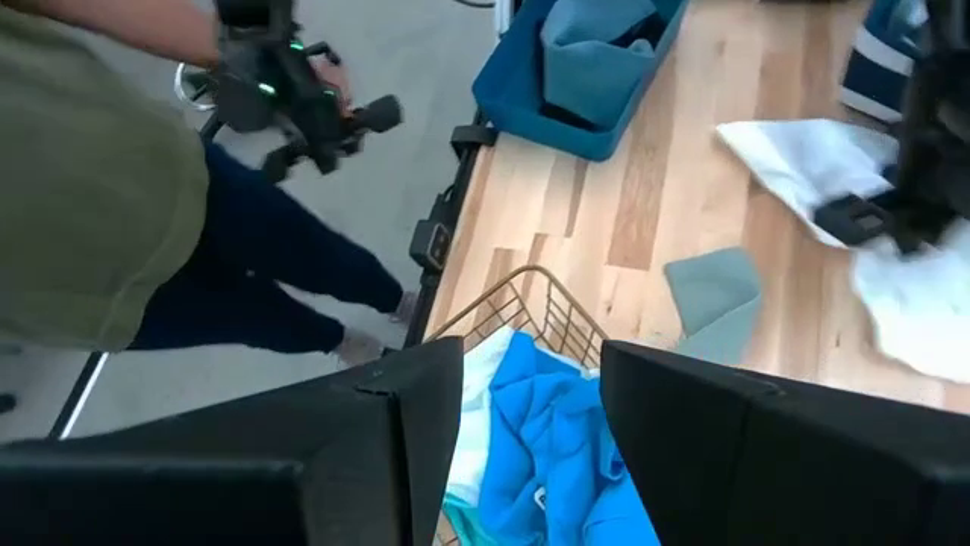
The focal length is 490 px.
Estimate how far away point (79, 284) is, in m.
0.631
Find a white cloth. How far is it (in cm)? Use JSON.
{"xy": [816, 160], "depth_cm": 50.8}
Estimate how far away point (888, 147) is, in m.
0.497
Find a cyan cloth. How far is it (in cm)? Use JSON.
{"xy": [561, 499], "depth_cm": 37.3}
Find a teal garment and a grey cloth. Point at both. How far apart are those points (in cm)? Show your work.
Teal garment: at (713, 279), depth ≈ 51.3 cm
Grey cloth: at (594, 70), depth ≈ 54.7 cm
Gap across the image ≈ 26.1 cm
Depth gap = 54.7 − 51.3 = 3.4 cm
Distance = √(gap across the image² + depth gap²) = √(26.1² + 3.4²) = 26.3 cm
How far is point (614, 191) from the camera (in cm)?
57.7
